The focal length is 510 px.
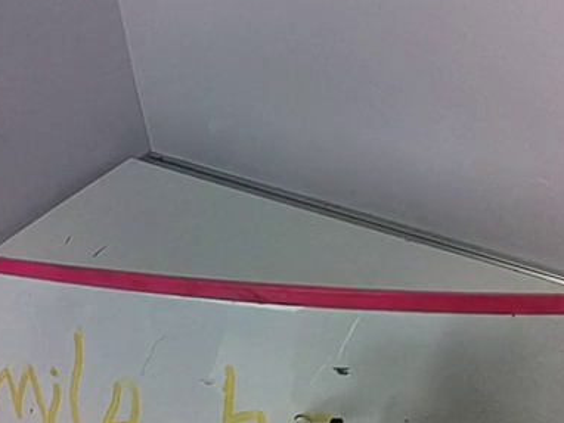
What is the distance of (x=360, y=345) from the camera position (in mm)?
140

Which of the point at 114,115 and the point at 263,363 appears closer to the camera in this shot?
the point at 263,363

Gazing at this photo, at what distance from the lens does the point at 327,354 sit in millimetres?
142

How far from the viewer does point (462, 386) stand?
0.13 meters

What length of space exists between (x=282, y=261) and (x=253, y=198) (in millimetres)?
147

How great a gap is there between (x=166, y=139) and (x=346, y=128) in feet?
1.19

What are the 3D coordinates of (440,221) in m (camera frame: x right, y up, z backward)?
(0.189, -0.013, -0.589)

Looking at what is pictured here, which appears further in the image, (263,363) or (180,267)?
(180,267)

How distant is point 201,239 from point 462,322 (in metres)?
0.51

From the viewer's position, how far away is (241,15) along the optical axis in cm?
61.0

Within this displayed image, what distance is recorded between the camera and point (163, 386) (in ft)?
0.51

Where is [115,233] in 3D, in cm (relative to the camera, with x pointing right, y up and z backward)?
(-22.2, -3.0, -65.8)

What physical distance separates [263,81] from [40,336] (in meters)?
0.53

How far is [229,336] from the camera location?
0.15 m

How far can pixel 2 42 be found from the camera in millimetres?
598

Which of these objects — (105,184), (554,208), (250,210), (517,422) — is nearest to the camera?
(517,422)

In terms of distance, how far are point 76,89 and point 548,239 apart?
0.68 meters

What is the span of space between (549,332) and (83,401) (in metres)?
0.15

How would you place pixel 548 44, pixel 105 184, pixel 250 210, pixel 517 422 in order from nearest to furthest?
pixel 517 422 < pixel 548 44 < pixel 250 210 < pixel 105 184

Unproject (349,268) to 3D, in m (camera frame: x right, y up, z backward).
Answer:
(0.072, -0.062, -0.543)

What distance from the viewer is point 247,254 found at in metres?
0.59

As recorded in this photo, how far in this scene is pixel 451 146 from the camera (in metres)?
0.53

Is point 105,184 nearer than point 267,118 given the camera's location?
No
